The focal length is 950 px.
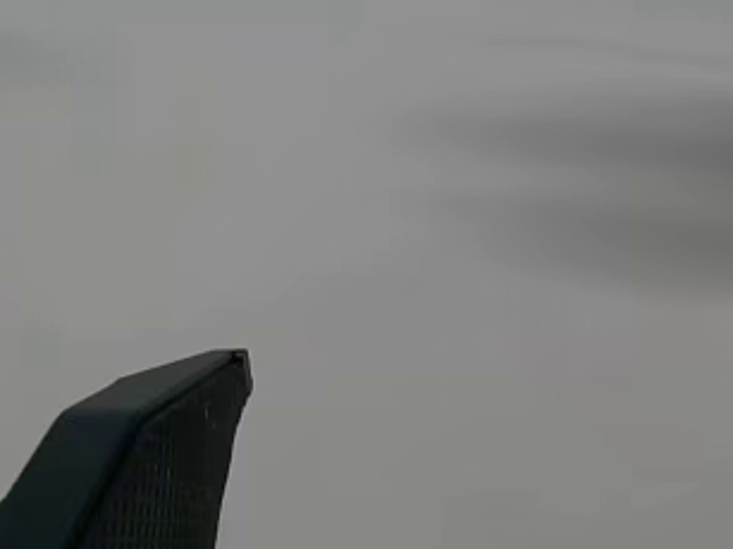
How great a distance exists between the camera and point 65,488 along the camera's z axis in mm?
69

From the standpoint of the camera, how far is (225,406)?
0.321 feet

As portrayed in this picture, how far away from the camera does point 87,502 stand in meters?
0.068

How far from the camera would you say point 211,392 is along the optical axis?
0.301ft
